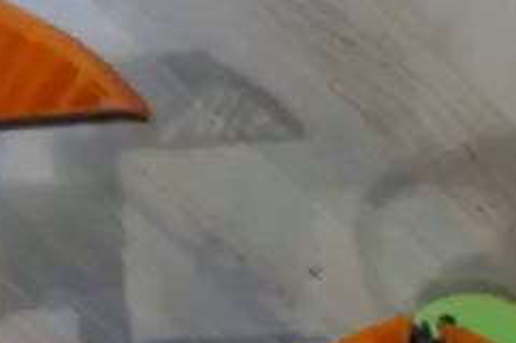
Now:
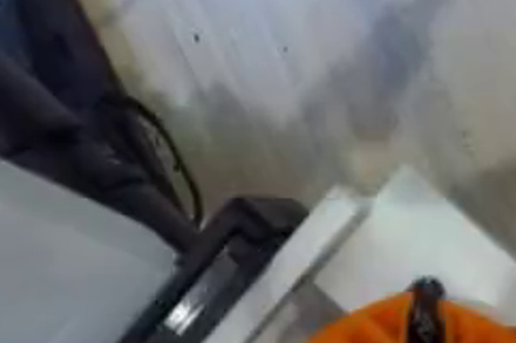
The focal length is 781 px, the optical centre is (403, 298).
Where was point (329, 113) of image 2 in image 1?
out of view
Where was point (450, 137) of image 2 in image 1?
[101, 155]
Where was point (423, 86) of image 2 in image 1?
hidden
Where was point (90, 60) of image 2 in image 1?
out of view
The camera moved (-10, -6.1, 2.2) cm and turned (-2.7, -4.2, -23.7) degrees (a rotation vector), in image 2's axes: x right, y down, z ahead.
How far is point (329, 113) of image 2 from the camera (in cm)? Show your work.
In image 1: out of view, so can't triangulate
Depth by eye ≈ 38.3 cm
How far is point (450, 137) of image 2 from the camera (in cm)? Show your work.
In image 1: (101, 155)
Lens distortion: small
Corrected for the turn = (101, 155) rotated by (2.7, 4.2, 23.7) degrees = (249, 24)
Parallax in x = 249 - 450 = -201 px
Pixels from centre = 249 - 403 = -154 px
Depth = (focal length * move right - pixels from centre * move ahead) / parallax = (781 * (-10) - (-154) * 2.2) / (-201) = (-7810 - (-338.8)) / (-201) = -7471.2 / (-201) = 37.2 cm
